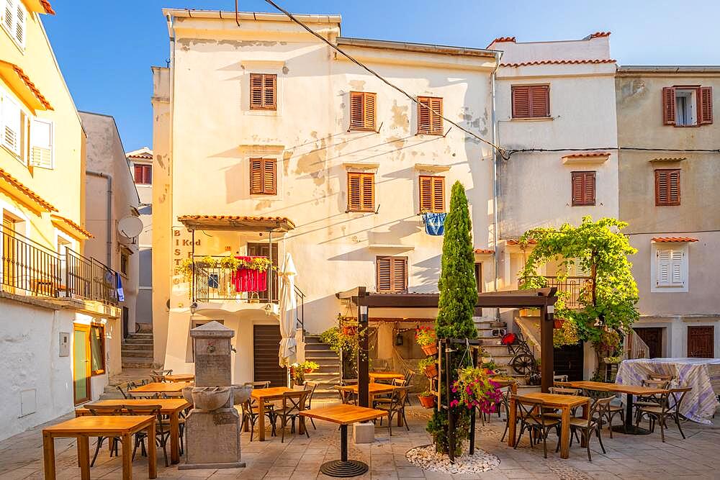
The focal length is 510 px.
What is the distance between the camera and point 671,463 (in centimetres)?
770

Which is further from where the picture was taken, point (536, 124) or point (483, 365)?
point (536, 124)

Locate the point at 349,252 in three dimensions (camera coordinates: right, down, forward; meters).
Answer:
(-0.32, 0.38, 15.91)

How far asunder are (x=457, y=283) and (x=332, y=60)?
10.7 metres

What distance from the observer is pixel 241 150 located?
1559cm

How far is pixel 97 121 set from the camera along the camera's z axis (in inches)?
720

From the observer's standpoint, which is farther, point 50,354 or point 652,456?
point 50,354

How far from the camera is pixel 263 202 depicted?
15.6 m

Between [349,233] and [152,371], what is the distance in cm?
709

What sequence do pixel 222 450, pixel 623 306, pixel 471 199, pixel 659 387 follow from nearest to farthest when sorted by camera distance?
pixel 222 450, pixel 659 387, pixel 623 306, pixel 471 199

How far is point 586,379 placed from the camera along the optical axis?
49.5 feet

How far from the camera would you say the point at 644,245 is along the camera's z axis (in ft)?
54.1

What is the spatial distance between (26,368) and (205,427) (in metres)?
4.62

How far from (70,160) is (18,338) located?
6.54m

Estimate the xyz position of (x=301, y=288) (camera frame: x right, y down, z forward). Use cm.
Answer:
(-179, 150, 1570)

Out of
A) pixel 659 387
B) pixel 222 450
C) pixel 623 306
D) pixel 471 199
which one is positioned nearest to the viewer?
pixel 222 450

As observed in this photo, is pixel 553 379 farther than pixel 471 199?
No

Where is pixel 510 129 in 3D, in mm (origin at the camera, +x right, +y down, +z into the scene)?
(4940, -3608, 16828)

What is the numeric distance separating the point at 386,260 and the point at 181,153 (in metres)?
6.99

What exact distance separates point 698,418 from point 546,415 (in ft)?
14.1

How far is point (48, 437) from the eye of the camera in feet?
20.2

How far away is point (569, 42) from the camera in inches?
668

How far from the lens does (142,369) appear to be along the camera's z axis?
52.3 ft
